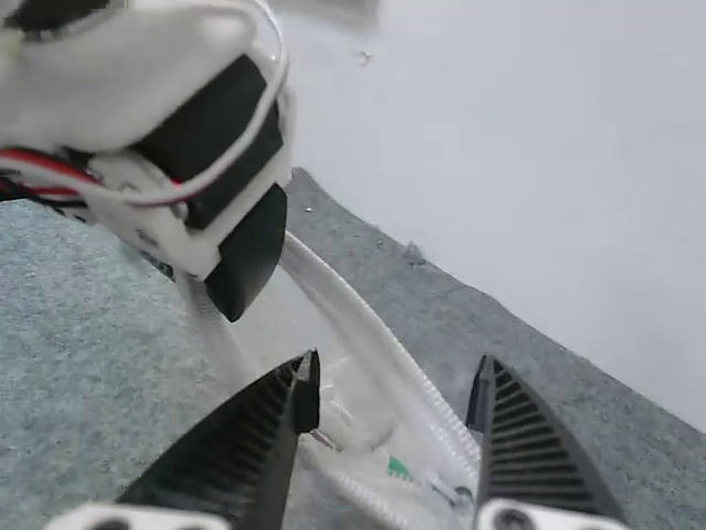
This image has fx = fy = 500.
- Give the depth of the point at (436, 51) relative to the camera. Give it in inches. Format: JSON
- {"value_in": 20.7}
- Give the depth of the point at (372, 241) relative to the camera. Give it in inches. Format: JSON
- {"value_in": 23.2}
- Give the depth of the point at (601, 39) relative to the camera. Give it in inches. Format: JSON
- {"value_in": 16.2}
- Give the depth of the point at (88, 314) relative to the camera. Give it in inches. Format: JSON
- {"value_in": 15.7}
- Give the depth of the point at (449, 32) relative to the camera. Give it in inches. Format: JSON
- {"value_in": 20.0}
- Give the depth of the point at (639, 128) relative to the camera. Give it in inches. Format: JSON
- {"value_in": 16.1}
